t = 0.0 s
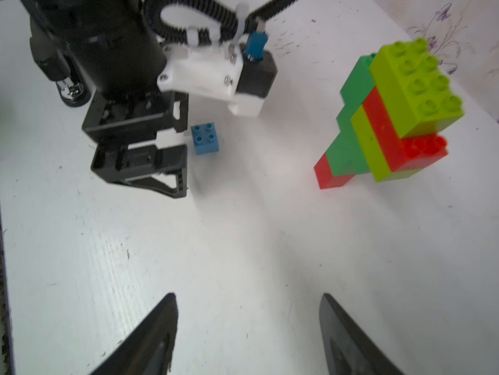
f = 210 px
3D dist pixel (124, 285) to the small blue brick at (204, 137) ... 0.19 metres.
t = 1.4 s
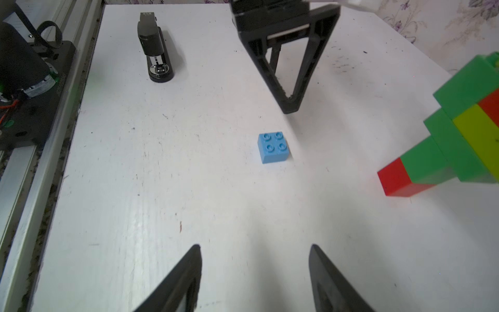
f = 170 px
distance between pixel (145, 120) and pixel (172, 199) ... 0.12 metres.
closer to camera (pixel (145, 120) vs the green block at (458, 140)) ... The green block at (458, 140).
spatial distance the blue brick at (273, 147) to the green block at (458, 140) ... 0.17 metres.
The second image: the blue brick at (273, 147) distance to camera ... 0.22 metres.
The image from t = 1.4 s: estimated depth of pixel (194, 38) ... 0.36 metres.
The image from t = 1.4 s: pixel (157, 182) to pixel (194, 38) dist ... 0.29 metres.
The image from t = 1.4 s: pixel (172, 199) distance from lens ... 0.19 metres.
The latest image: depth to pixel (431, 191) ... 0.23 metres.
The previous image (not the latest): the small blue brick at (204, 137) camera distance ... 0.28 metres.
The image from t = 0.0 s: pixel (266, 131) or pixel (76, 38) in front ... Pixel (76, 38).
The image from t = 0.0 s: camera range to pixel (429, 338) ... 0.23 metres.
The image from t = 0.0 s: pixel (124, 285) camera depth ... 0.22 metres.
